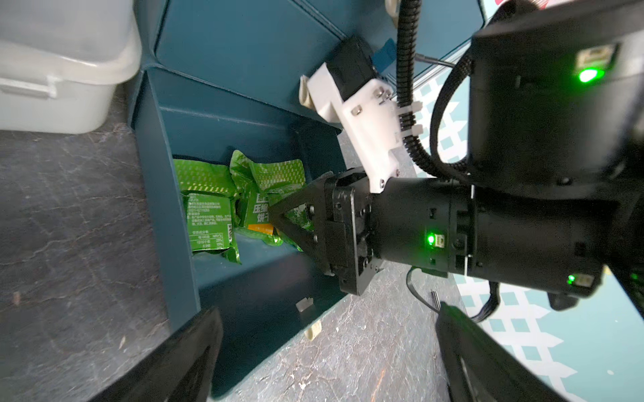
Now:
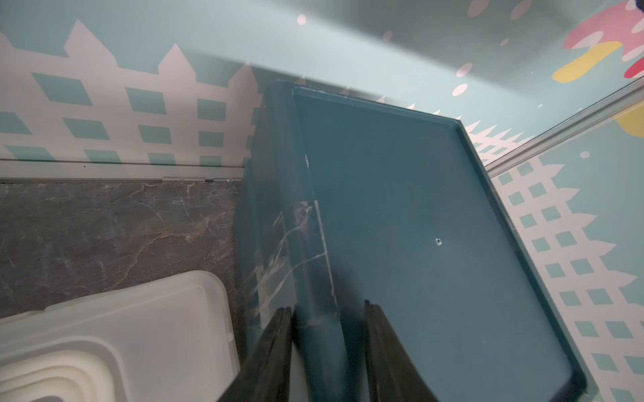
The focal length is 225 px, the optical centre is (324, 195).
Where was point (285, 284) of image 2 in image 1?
moved
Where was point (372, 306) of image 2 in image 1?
moved
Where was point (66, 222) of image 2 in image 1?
out of view
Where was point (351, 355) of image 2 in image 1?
moved
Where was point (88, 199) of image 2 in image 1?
out of view
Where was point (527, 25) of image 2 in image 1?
out of view
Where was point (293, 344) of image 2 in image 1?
moved
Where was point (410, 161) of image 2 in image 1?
out of view
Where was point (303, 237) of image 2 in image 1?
moved
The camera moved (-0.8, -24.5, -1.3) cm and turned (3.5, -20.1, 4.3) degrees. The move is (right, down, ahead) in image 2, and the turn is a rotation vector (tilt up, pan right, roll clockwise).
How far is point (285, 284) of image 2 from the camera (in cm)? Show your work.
Match in image 1: it moved, so can't triangulate
Depth by eye ≈ 10.3 cm
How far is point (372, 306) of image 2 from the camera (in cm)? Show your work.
Match in image 1: it moved, so can't triangulate
Depth by eye ≈ 9.2 cm
